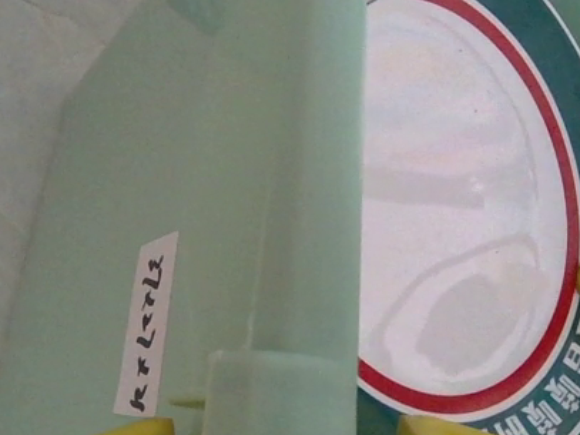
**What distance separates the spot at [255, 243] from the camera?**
about 8.6 cm

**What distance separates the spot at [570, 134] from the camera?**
about 22.6 cm

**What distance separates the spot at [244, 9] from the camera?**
about 11.7 cm

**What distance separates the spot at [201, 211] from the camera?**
about 10.8 cm

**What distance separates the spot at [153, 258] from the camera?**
about 12.3 cm

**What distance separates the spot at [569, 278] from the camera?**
about 21.3 cm

